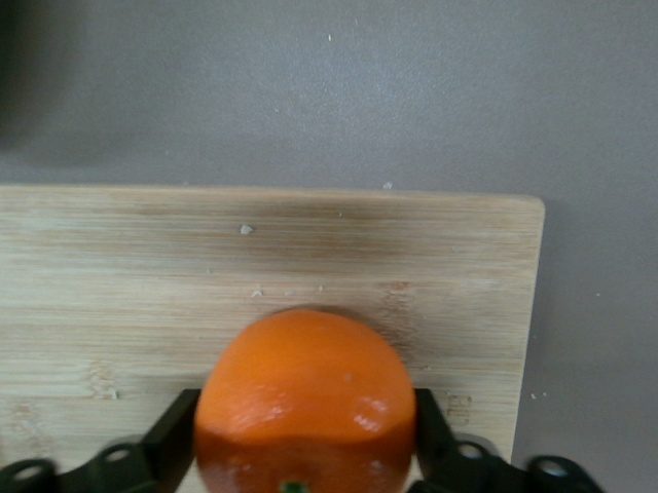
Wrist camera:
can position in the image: no can in this image
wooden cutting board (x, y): (123, 267)
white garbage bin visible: 0
